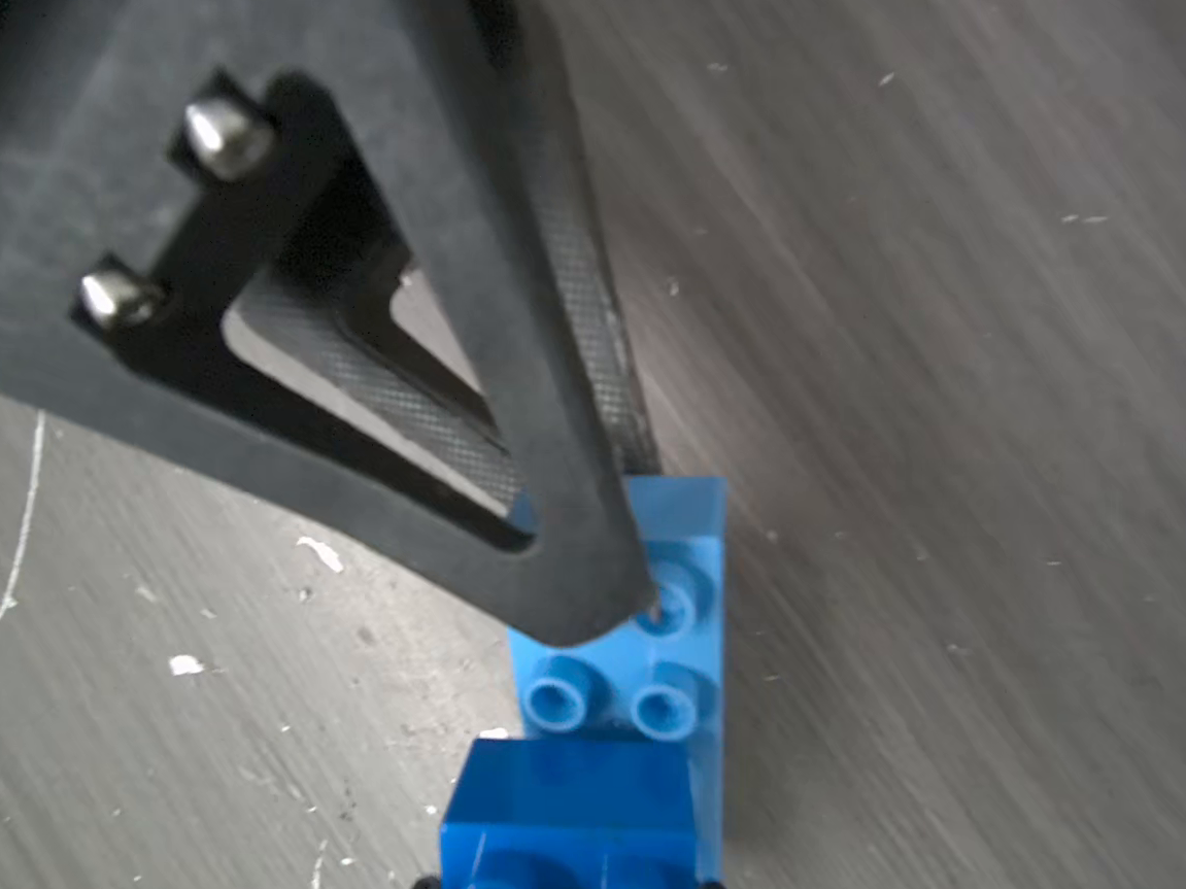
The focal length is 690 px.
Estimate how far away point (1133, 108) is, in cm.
16.6
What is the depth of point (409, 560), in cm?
8.6
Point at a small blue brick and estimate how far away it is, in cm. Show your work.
Location: (639, 685)
Opposite edges: (515, 676), (723, 678)
Apparent size = sqrt((723 - 515)^2 + (678 - 676)^2) = 208 px
True size ≈ 2.9 cm
Distance = focal length * true size / apparent size = 690 * 2.9 / 208 = 9.6 cm
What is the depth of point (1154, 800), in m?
0.175
